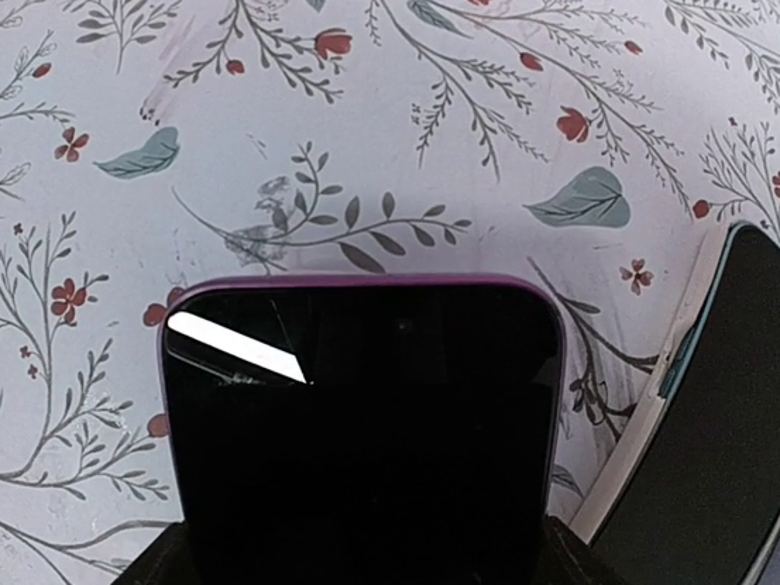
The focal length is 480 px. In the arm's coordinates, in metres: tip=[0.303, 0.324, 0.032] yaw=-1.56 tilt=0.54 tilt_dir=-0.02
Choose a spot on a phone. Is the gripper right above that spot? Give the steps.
Phone: pixel (364, 423)
Where the gripper would land: (365, 542)
Offset right in the picture: about 0.000 m
Offset up in the picture: about 0.028 m
Picture right, in the arm's axes = (cos(yaw), sin(yaw)) = (cos(-1.56), sin(-1.56)) = (0.011, -1.000)
Picture up, in the arm's axes = (-sin(yaw), cos(yaw)) = (1.000, 0.011)
Move = offset right * picture right + offset up * picture up = 0.000 * (0.011, -1.000) + 0.028 * (1.000, 0.011) = (0.028, 0.000) m
New position = tip + move = (0.303, 0.324) + (0.028, 0.000) = (0.331, 0.324) m
Distance to move = sqrt(0.028^2 + 0.000^2) = 0.028 m
Lined up (within 0.02 m)? 0.028 >= 0.02, so no
